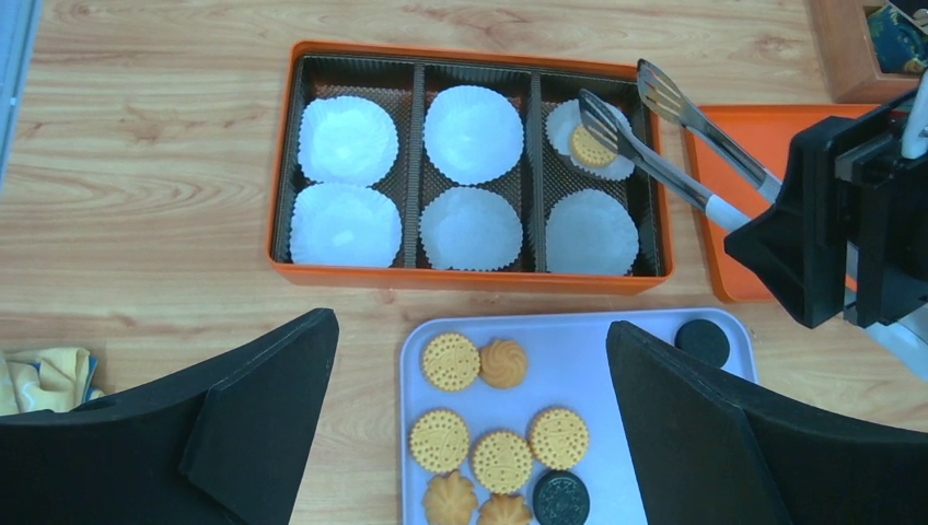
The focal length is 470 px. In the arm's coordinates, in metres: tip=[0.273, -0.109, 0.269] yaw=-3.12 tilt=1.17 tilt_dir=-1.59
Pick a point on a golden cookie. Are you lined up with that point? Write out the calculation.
Golden cookie: pixel (449, 356)
Going straight down, the gripper lands at: (441, 377)
Error right in the image: about 0.006 m
Error up in the image: about 0.017 m
Image right, in the arm's axes = (cos(yaw), sin(yaw)) = (cos(-3.12), sin(-3.12)) = (-1.000, -0.022)
Image up, in the arm's axes = (-sin(yaw), cos(yaw)) = (0.022, -1.000)
Move = error right * image right + error up * image up = 0.006 * (-1.000, -0.022) + 0.017 * (0.022, -1.000) = (-0.006, -0.017) m
New position = tip + move = (0.273, -0.109) + (-0.006, -0.017) = (0.267, -0.126) m
Length of the move = sqrt((-0.006)^2 + (-0.017)^2) = 0.018 m
Lined up (within 0.02 m)? 0.018 < 0.02, so yes
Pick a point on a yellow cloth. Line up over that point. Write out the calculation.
Yellow cloth: pixel (46, 387)
Going straight down, the gripper lands at: (441, 377)
Error right in the image: about -0.278 m
Error up in the image: about -0.017 m
Image right, in the arm's axes = (cos(yaw), sin(yaw)) = (cos(-3.12), sin(-3.12)) = (-1.000, -0.022)
Image up, in the arm's axes = (-sin(yaw), cos(yaw)) = (0.022, -1.000)
Move = error right * image right + error up * image up = -0.278 * (-1.000, -0.022) + (-0.017) * (0.022, -1.000) = (0.278, 0.023) m
New position = tip + move = (0.273, -0.109) + (0.278, 0.023) = (0.551, -0.086) m
Length of the move = sqrt(0.278^2 + 0.023^2) = 0.279 m
Already lined up (within 0.02 m)? 0.279 >= 0.02, so no
